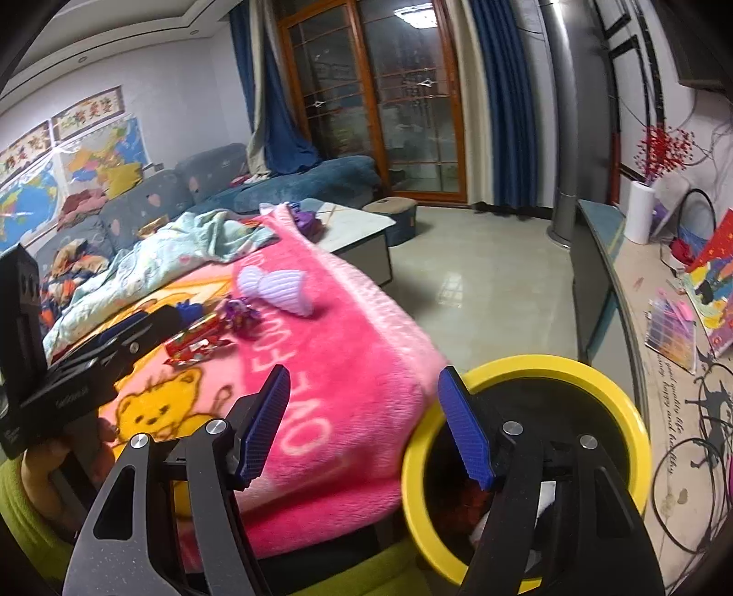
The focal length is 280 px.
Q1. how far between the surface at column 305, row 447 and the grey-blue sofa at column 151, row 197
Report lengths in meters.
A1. 2.782

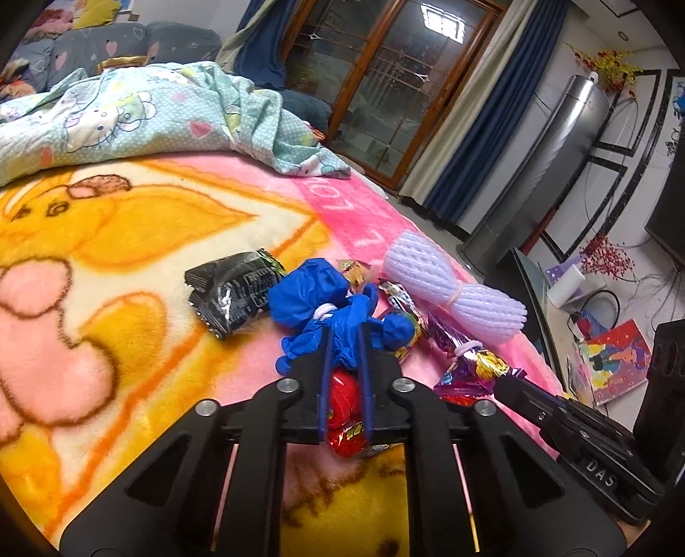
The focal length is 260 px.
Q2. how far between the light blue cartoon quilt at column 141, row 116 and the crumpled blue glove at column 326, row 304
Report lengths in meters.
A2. 0.311

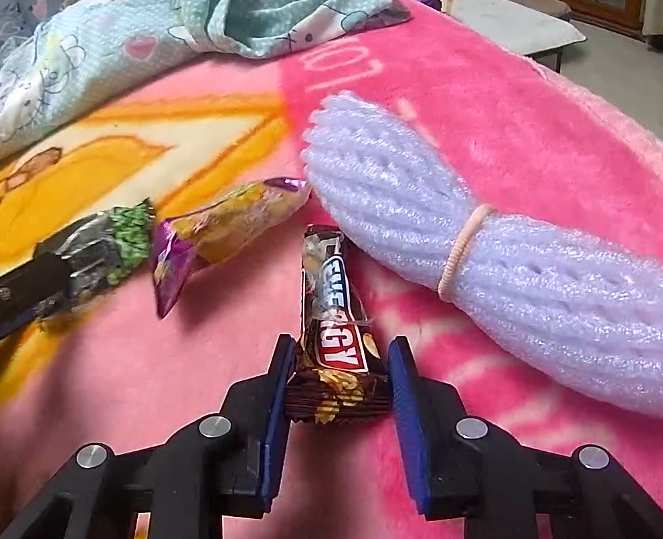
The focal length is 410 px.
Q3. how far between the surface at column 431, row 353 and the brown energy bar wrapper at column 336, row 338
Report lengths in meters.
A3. 0.031

